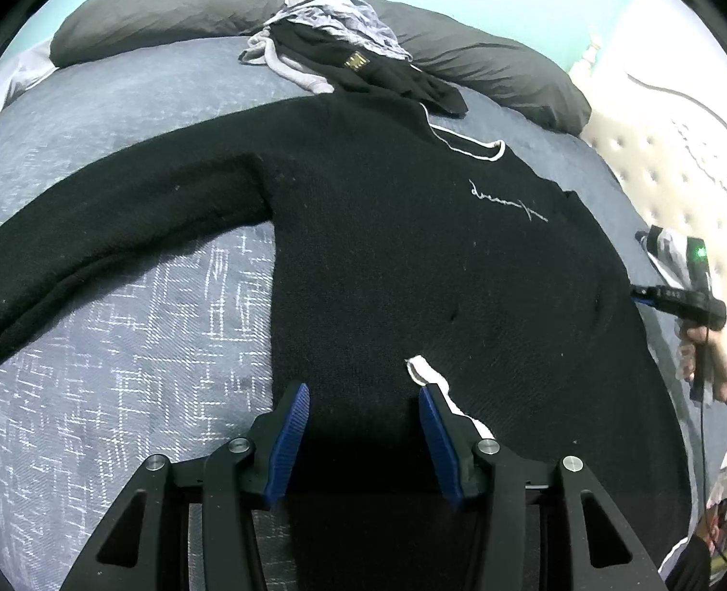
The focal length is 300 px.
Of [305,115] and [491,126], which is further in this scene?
[491,126]

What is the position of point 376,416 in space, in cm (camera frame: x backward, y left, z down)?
(-11.9, -0.6, 5.1)

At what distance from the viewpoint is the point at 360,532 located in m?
0.093

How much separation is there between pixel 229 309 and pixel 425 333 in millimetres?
97

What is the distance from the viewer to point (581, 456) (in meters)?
0.131

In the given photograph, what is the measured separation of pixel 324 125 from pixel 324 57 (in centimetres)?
23.4

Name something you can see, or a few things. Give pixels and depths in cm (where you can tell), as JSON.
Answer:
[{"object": "blue-grey bedspread", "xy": [121, 367], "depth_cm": 9.7}, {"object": "black knit sweater", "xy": [410, 251], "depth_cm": 17.1}, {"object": "white cuff", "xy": [427, 374], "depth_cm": 13.4}, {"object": "padded cream headboard", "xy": [675, 174]}]

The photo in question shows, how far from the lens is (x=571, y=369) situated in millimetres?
167

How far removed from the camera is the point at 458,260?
183 millimetres

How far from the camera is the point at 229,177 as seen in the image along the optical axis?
0.145 meters

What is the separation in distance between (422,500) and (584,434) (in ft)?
0.416

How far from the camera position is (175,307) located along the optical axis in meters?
0.122

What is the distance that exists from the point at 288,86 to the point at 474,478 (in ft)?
1.369

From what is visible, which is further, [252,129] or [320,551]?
[252,129]

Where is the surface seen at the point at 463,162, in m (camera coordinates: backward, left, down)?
(-0.278, -0.105, -0.141)

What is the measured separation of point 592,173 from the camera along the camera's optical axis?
0.667 meters

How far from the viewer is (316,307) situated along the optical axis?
0.134 m

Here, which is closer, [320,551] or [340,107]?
[320,551]
